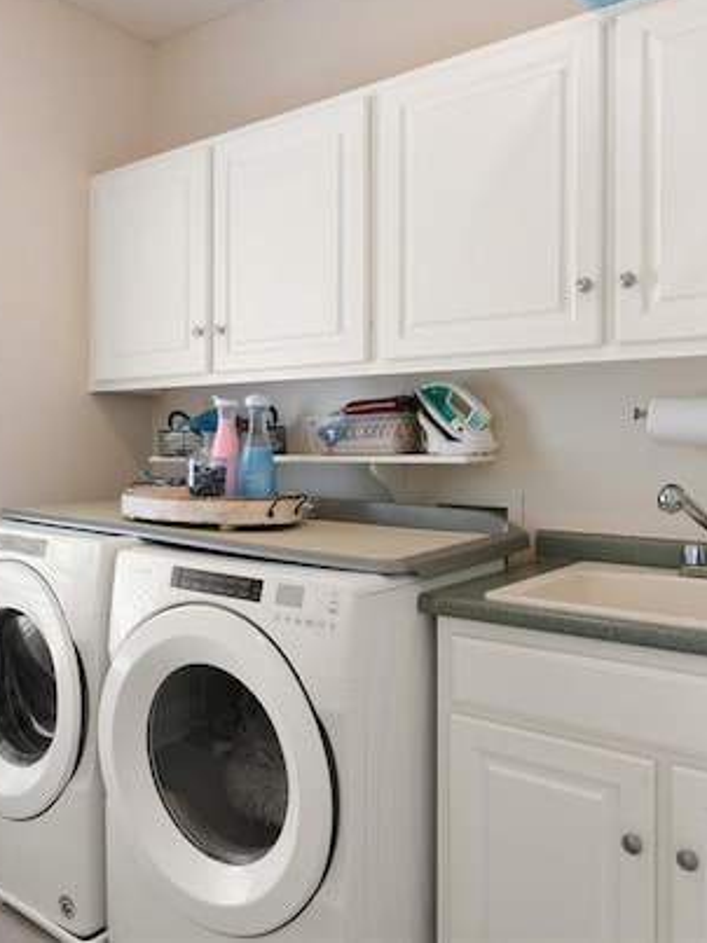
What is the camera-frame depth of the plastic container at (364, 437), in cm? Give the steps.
Edge pixels: (312, 436), (420, 433)
Actual size across the line of sight ≈ 29.3 cm
Size in the image = sqrt((420 - 312)^2 + (436 - 433)^2) = 108 px
Focal length ≈ 820 px
Distance = focal length * actual size / size in the image = 820 * 29.3 / 108 = 222.5 cm
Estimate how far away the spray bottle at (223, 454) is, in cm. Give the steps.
Edge pixels: (230, 399), (222, 494)
Actual size across the line of sight ≈ 24.9 cm
Size in the image = sqrt((230 - 222)^2 + (494 - 399)^2) = 95 px
Distance = focal length * actual size / size in the image = 820 * 24.9 / 95 = 214.9 cm
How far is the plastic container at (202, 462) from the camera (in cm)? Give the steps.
Edge pixels: (206, 433), (206, 497)
Actual size across the line of sight ≈ 16.1 cm
Size in the image = 497 - 433 = 64 px
Distance = focal length * actual size / size in the image = 820 * 16.1 / 64 = 206.3 cm
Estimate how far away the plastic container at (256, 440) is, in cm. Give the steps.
Edge pixels: (256, 394), (256, 499)
Actual size across the line of sight ≈ 26.9 cm
Size in the image = 499 - 394 = 105 px
Distance = focal length * actual size / size in the image = 820 * 26.9 / 105 = 210.1 cm
